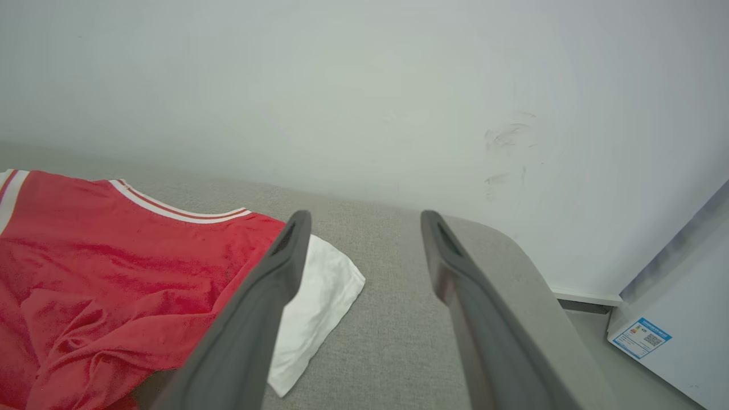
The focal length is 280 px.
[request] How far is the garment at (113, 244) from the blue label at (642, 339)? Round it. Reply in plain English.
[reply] It's about 45 in.
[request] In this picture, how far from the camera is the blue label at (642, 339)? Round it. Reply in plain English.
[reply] It's roughly 28 in from the lens.
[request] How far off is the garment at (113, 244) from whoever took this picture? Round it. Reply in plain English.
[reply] 10 in, roughly.
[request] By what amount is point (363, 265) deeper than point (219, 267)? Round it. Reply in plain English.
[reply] Just about 2 in.
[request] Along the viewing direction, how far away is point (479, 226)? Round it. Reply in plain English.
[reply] Around 19 in.
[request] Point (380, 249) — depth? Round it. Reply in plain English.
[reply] It's roughly 14 in from the lens.
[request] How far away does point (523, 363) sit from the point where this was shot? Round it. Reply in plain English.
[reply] About 2 in.
